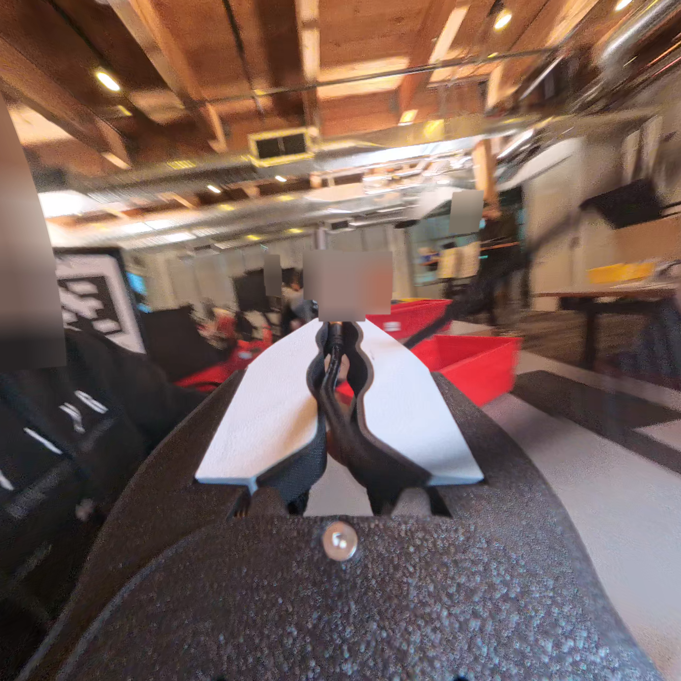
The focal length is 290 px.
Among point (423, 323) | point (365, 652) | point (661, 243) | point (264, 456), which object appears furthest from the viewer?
point (661, 243)

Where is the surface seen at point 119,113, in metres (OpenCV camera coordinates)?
(-2.464, -2.527, 3.183)

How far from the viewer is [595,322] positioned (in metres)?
2.086

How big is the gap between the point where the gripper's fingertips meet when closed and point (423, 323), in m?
0.895

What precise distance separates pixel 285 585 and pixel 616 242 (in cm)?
242.9

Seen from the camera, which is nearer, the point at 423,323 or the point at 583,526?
the point at 583,526

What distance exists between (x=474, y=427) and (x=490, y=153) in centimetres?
535.8

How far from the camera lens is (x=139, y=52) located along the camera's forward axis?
8.448 feet

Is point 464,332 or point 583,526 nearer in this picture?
point 583,526

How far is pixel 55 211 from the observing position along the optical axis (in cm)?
355.2

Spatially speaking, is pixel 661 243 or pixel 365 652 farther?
pixel 661 243

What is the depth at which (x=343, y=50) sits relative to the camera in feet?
9.802

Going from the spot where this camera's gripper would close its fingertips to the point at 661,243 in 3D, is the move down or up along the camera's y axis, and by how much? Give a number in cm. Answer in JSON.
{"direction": "up", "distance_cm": 50.6}

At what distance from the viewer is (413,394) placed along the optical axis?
0.280 feet

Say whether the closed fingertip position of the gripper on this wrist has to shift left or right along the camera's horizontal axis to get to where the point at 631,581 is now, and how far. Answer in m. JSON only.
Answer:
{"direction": "right", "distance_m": 0.215}

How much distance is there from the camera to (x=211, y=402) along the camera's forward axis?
0.083 meters

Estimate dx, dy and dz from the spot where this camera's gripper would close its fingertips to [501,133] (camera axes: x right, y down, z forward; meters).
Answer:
(2.128, -2.724, 3.634)

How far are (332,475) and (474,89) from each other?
5272 mm

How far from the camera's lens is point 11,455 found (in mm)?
250

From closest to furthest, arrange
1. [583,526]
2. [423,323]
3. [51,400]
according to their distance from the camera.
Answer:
[583,526], [51,400], [423,323]

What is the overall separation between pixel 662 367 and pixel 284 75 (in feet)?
13.535

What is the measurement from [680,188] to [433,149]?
3.066m

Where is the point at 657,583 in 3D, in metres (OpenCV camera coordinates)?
(0.230, 0.176, 0.207)

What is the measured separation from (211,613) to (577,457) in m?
0.447

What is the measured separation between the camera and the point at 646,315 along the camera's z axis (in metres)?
1.465

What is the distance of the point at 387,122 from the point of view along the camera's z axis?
393.7 centimetres

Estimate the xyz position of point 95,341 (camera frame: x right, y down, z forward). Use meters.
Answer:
(-0.332, 0.002, 0.388)
